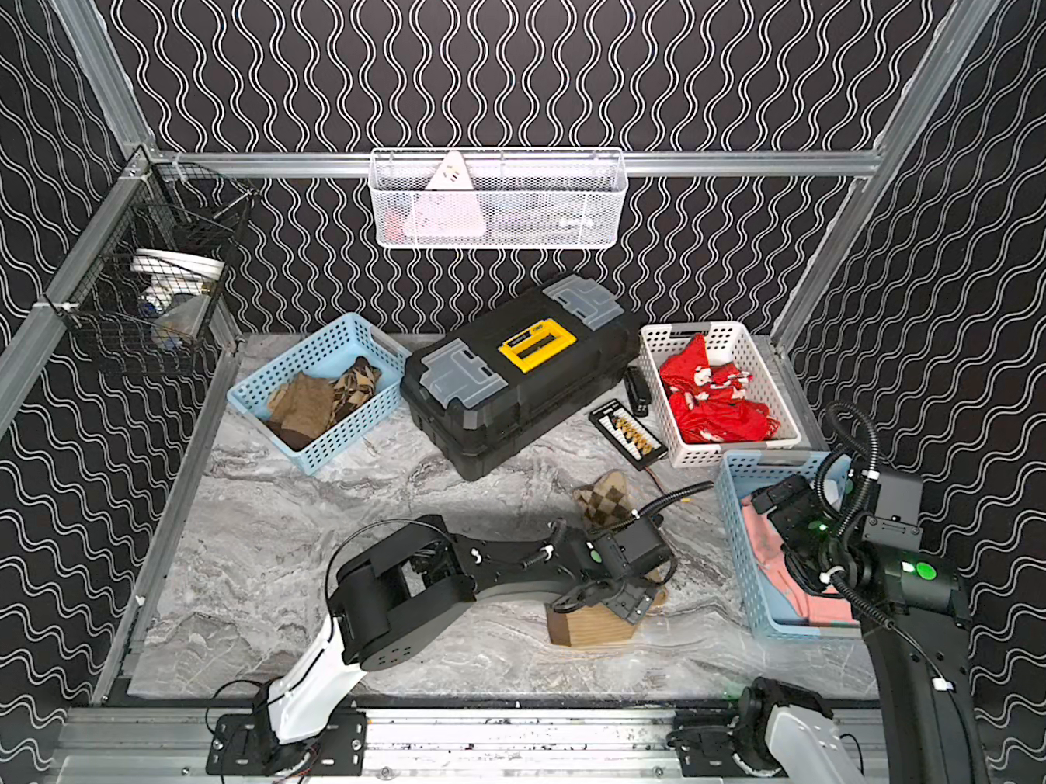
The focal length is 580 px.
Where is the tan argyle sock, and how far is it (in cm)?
(358, 384), 106.4 cm
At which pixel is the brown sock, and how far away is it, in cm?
(299, 409), 100.5 cm
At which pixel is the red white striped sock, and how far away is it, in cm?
(713, 419), 100.1 cm
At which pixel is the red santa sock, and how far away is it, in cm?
(689, 386), 103.4 cm
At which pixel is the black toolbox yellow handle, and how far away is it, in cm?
(462, 390), 90.9 cm
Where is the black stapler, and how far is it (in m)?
(637, 389), 1.102 m
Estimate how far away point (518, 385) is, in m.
0.921
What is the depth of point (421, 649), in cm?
52.4
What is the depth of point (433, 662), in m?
0.827
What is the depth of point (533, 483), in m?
1.014
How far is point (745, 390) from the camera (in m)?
1.078
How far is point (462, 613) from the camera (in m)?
0.493
